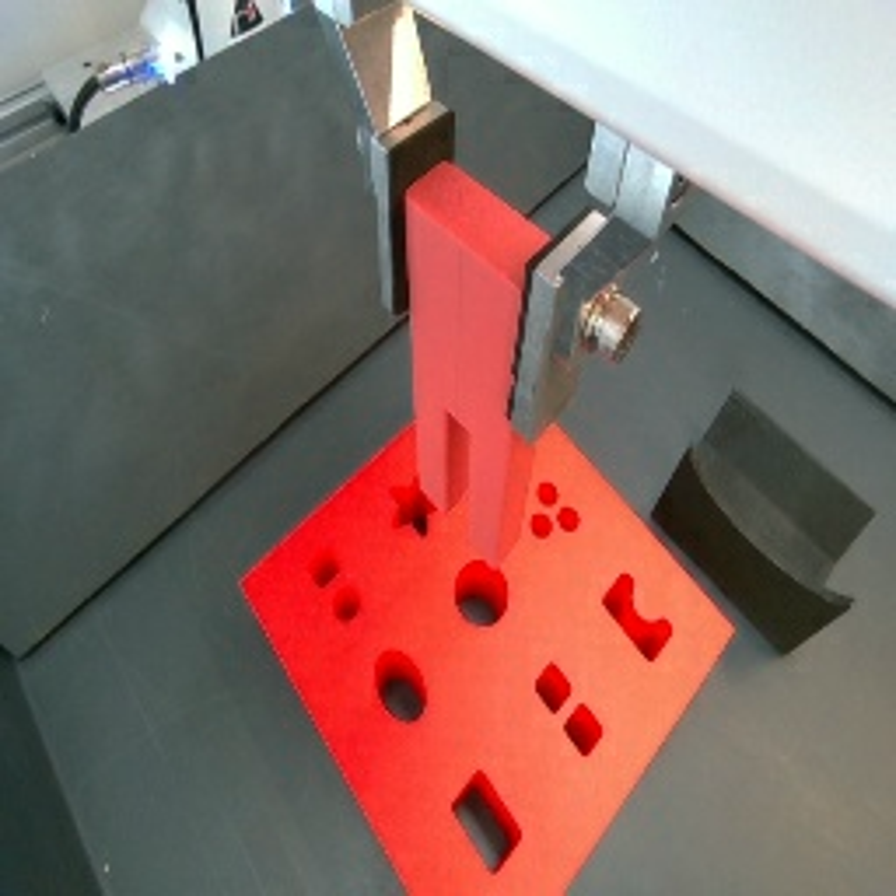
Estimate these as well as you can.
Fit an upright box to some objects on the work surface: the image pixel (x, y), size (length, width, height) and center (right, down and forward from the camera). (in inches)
black curved block: [768, 523]; [4.7, 4.6, 2.5]; [9.5, 1.3, 16.3] in

